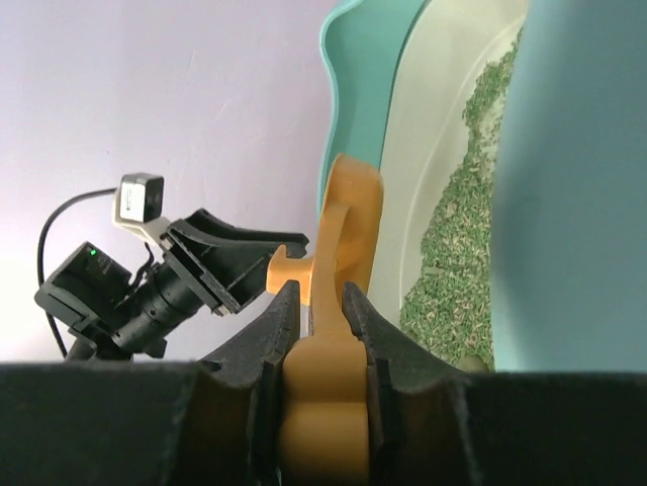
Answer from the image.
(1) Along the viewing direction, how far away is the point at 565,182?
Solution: 12.3 centimetres
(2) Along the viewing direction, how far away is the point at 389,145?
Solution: 41.8 centimetres
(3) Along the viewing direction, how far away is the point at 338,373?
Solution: 7.6 centimetres
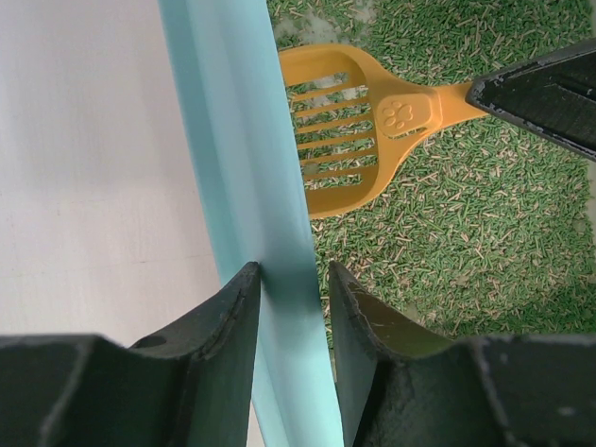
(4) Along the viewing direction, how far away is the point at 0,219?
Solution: 25.2 centimetres
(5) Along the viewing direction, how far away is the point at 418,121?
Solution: 18.8 centimetres
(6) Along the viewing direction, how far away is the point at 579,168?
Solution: 30.0 centimetres
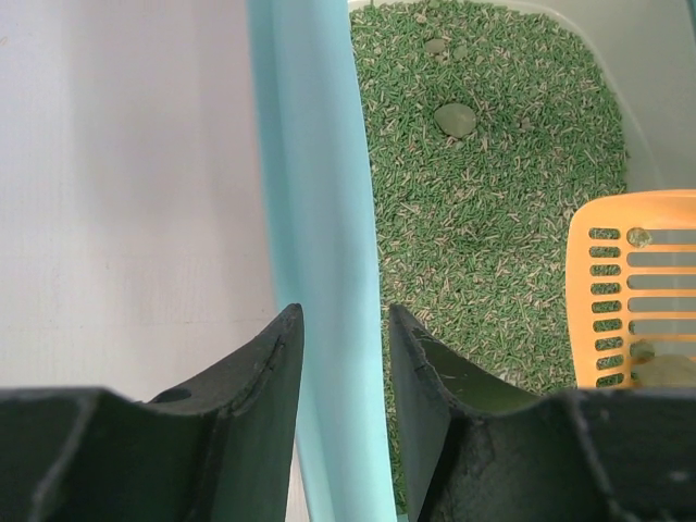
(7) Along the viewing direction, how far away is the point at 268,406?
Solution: 8.4 centimetres
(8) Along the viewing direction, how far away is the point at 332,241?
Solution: 18.1 centimetres
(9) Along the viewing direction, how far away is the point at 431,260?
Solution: 32.9 centimetres
